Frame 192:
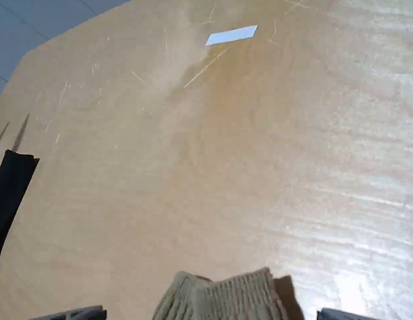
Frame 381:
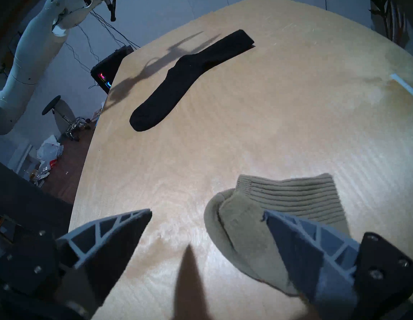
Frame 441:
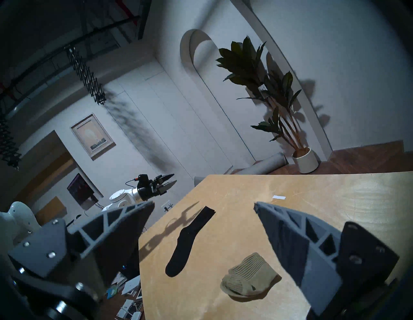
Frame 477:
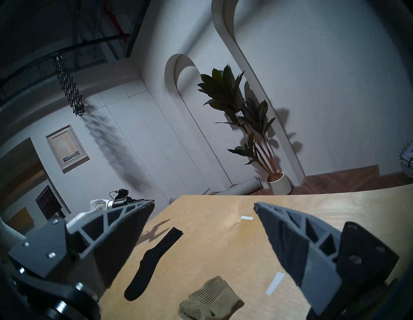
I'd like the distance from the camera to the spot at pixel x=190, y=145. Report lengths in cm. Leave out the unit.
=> 279.2
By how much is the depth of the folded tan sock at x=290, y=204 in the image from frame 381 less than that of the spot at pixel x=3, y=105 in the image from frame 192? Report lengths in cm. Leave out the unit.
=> 49.3
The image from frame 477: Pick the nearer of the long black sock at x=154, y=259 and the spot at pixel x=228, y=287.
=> spot at pixel x=228, y=287
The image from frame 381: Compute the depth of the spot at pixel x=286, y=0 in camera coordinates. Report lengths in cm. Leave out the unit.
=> 43.7
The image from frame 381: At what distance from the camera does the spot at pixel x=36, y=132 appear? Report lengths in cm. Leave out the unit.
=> 209.7
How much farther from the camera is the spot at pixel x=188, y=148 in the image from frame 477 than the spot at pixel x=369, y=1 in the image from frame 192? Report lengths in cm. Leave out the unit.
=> 267.6
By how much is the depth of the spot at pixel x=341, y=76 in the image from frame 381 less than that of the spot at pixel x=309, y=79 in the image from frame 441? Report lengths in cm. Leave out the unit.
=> 117.2
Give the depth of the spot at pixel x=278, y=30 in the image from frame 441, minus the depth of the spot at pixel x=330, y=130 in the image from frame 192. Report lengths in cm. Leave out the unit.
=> 112.9
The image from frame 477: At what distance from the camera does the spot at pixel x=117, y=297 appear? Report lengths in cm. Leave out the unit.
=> 38.4
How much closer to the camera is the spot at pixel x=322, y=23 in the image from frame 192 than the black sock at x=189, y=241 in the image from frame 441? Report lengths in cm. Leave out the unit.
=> 34.1
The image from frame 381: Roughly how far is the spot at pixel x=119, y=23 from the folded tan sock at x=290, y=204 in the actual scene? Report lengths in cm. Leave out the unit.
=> 226.8
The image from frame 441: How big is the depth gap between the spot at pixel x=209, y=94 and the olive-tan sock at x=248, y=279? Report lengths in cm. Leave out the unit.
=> 221.7
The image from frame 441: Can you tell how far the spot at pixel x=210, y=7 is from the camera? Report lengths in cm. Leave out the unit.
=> 138.8
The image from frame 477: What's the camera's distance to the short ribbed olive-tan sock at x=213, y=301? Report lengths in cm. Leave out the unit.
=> 24.0
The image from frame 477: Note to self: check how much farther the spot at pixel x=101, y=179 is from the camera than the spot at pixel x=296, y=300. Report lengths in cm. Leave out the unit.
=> 190.3
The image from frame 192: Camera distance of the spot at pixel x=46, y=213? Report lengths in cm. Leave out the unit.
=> 29.1
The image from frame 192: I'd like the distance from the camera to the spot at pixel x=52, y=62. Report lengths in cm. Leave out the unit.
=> 52.1
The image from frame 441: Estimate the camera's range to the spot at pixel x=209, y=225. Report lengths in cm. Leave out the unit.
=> 55.8
